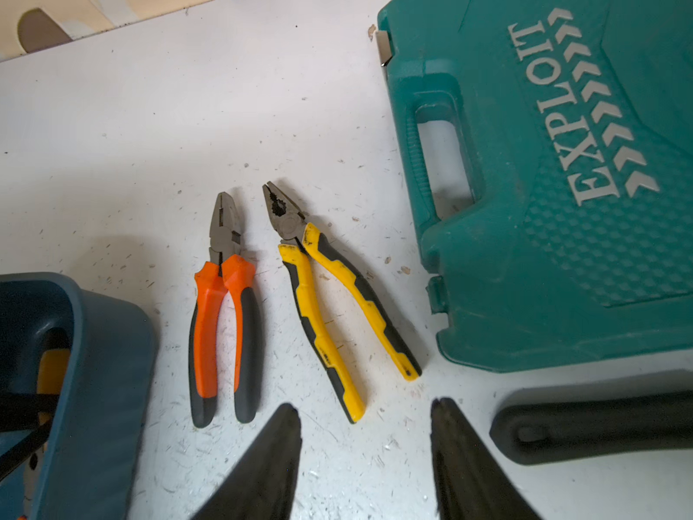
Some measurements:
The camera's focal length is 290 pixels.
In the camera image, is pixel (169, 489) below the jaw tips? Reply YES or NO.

YES

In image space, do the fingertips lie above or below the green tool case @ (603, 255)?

below

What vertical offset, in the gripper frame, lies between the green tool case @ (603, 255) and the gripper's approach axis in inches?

up 1.1 inches

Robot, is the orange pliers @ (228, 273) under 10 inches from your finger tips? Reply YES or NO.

YES

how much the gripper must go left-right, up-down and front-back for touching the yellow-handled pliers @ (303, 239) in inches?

left 1.9 inches, up 0.1 inches, forward 5.3 inches

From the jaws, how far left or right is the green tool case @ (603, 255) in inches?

right 4.3 inches

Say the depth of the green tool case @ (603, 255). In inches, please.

roughly 5.3 inches

